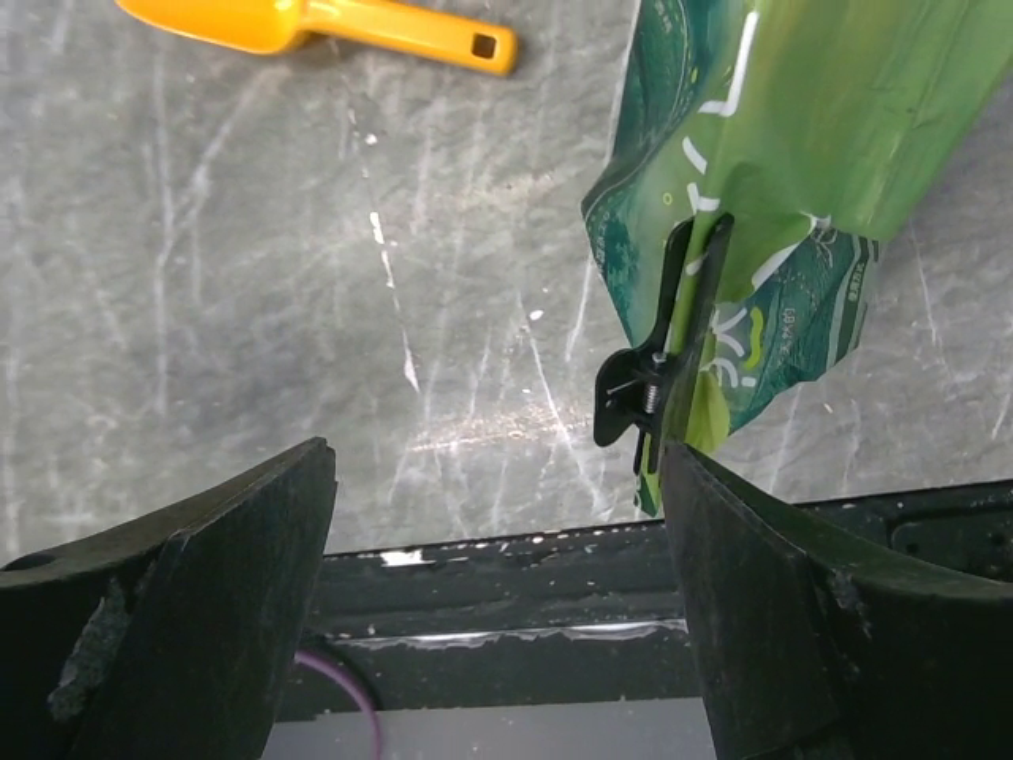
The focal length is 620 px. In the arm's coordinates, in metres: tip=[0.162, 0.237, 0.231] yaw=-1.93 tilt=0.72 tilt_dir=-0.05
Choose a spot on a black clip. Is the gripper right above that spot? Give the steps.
Black clip: pixel (638, 376)
Where the gripper would land: (612, 335)
Gap right in the picture: about 0.030 m
Gap up in the picture: about 0.012 m (measured parallel to the ground, though from here the point appears below the landing spot)
Picture right, in the arm's axes = (cos(yaw), sin(yaw)) = (cos(-1.93), sin(-1.93)) = (-0.352, -0.936)
Picture up, in the arm's axes = (-sin(yaw), cos(yaw)) = (0.936, -0.352)
Move = gap right * picture right + gap up * picture up = 0.030 * (-0.352, -0.936) + 0.012 * (0.936, -0.352) = (0.001, -0.032) m
New position = tip + move = (0.162, 0.237) + (0.001, -0.032) = (0.163, 0.205) m
Distance to move = sqrt(0.001^2 + (-0.032)^2) = 0.032 m
Lined up (within 0.02 m)? 0.032 >= 0.02, so no
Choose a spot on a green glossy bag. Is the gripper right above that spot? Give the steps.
Green glossy bag: pixel (803, 119)
Where the gripper would land: (612, 335)
Gap right in the picture: about 0.069 m
Gap up in the picture: about 0.081 m
Picture right, in the arm's axes = (cos(yaw), sin(yaw)) = (cos(-1.93), sin(-1.93)) = (-0.352, -0.936)
Picture up, in the arm's axes = (-sin(yaw), cos(yaw)) = (0.936, -0.352)
Move = gap right * picture right + gap up * picture up = 0.069 * (-0.352, -0.936) + 0.081 * (0.936, -0.352) = (0.052, -0.093) m
New position = tip + move = (0.162, 0.237) + (0.052, -0.093) = (0.214, 0.144) m
Distance to move = sqrt(0.052^2 + (-0.093)^2) = 0.107 m
Lined up (within 0.02 m)? 0.107 >= 0.02, so no
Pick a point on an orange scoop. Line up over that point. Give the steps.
Orange scoop: pixel (265, 27)
Where the gripper would land: (612, 335)
Gap right in the picture: about -0.193 m
Gap up in the picture: about 0.170 m
Picture right, in the arm's axes = (cos(yaw), sin(yaw)) = (cos(-1.93), sin(-1.93)) = (-0.352, -0.936)
Picture up, in the arm's axes = (-sin(yaw), cos(yaw)) = (0.936, -0.352)
Move = gap right * picture right + gap up * picture up = -0.193 * (-0.352, -0.936) + 0.170 * (0.936, -0.352) = (0.227, 0.121) m
New position = tip + move = (0.162, 0.237) + (0.227, 0.121) = (0.389, 0.358) m
Distance to move = sqrt(0.227^2 + 0.121^2) = 0.257 m
Lined up before the move (within 0.02 m)? 0.257 >= 0.02, so no
